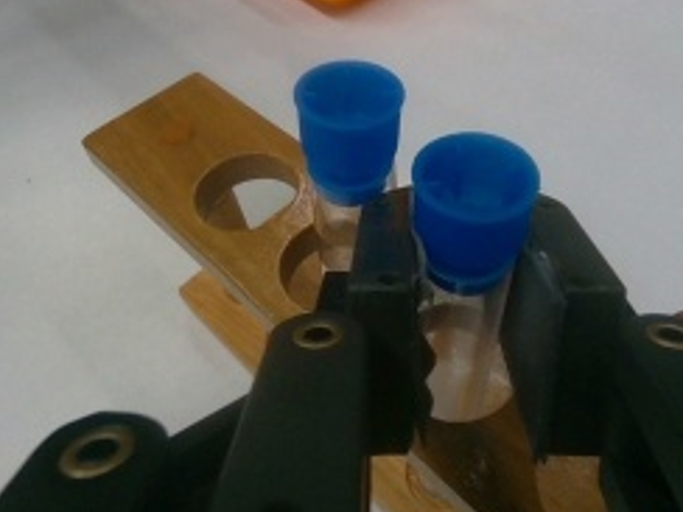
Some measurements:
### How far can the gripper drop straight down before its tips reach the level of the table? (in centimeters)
The fingertips are 9.2cm off the table.

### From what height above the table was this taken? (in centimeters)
The lens's height over the table is 18.6cm.

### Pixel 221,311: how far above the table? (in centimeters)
Pixel 221,311 is 1.5cm above the table.

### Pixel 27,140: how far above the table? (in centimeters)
Measured up from the table, pixel 27,140 is at 0.0cm.

